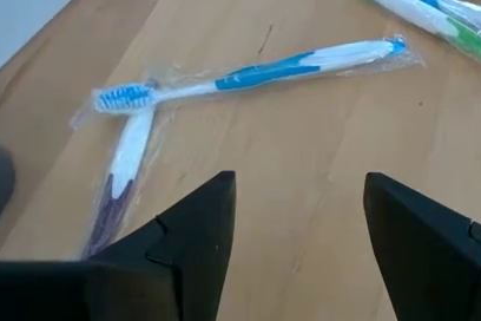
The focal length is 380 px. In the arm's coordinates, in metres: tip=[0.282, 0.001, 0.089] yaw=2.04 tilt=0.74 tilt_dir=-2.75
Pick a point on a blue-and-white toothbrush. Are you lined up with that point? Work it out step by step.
Blue-and-white toothbrush: at (120, 99)
Going straight down, the gripper lands at: (271, 228)
Offset right in the picture ≈ -0.080 m
Offset up in the picture ≈ 0.062 m
Picture right, in the arm's axes = (cos(yaw), sin(yaw)) = (cos(2.04), sin(2.04)) = (-0.452, 0.892)
Picture up, in the arm's axes = (-sin(yaw), cos(yaw)) = (-0.892, -0.452)
Move = offset right × picture right + offset up × picture up = -0.080 × (-0.452, 0.892) + 0.062 × (-0.892, -0.452) = (-0.019, -0.099) m
Target = tip + move = (0.282, 0.001) + (-0.019, -0.099) = (0.263, -0.098) m
Distance to move = √((-0.019)² + (-0.099)²) = 0.101 m
Lined up (within 0.02 m)? 0.101 ≥ 0.02, so no
